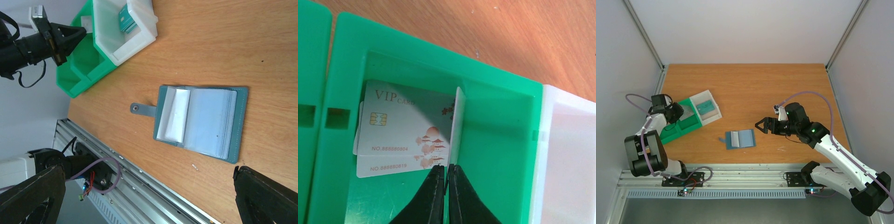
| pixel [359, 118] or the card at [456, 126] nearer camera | pixel [359, 118] |
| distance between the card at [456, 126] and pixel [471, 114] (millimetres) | 18 |
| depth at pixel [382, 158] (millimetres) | 134 |
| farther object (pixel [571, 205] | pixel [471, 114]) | pixel [571, 205] |
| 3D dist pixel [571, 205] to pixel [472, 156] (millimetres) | 134 |
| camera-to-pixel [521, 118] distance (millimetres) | 122 |
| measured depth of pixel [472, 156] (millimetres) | 159 |
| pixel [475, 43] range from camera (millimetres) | 190 |
